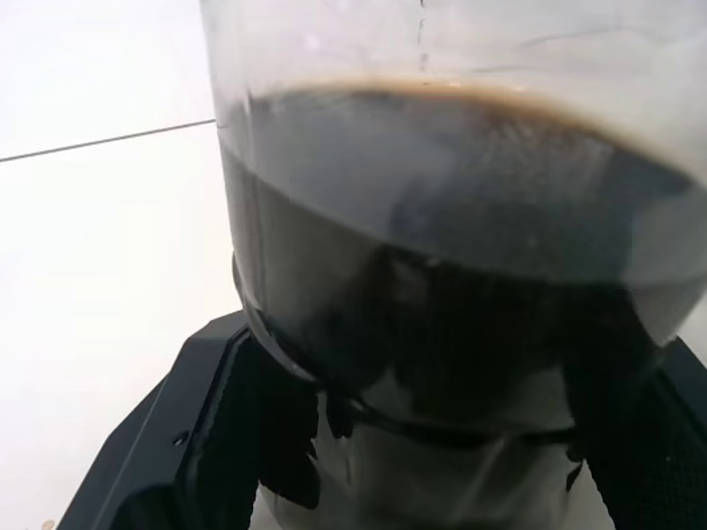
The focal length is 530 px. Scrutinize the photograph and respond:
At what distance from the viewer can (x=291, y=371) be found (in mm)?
70

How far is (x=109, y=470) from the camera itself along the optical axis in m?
0.062

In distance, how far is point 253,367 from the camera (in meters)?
0.075

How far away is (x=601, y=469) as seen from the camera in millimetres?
78

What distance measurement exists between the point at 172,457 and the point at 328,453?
0.81 inches

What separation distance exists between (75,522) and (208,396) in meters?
0.019

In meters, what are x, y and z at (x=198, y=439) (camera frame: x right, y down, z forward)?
(-0.018, 0.021, 0.063)

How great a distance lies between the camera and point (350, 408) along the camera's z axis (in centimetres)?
6.5

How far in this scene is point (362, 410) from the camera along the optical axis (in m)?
0.064

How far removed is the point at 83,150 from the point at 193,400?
192mm

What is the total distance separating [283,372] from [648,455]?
5.1cm

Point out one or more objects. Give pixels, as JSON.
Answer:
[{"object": "bottle", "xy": [455, 283]}, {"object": "dark brown drink", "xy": [482, 202]}]

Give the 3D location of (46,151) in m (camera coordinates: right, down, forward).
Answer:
(-0.126, -0.046, 0.220)

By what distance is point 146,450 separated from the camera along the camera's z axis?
6.2 centimetres

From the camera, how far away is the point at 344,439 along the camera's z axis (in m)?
0.068
